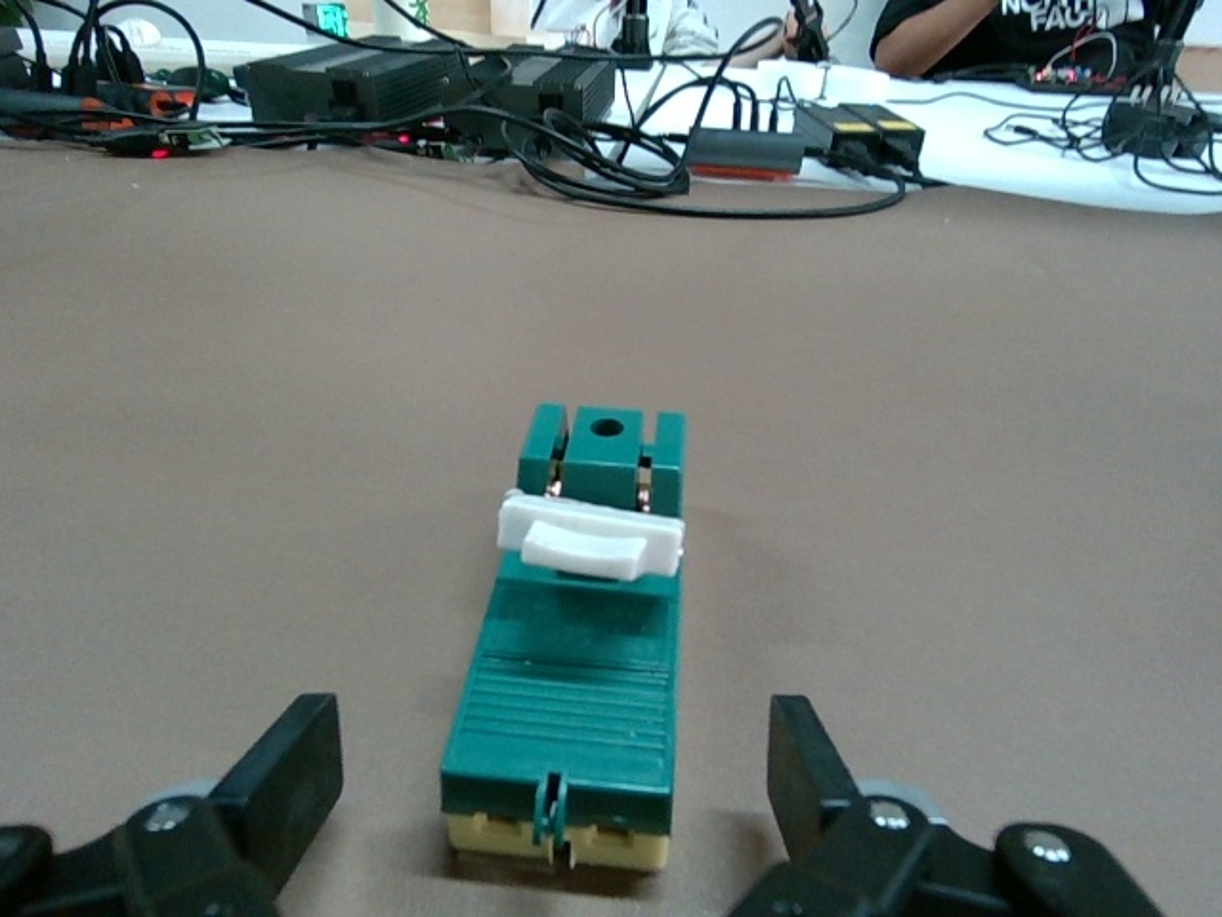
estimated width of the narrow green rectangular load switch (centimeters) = 4.2
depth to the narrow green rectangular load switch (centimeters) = 13.6
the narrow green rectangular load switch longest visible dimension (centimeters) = 10.8
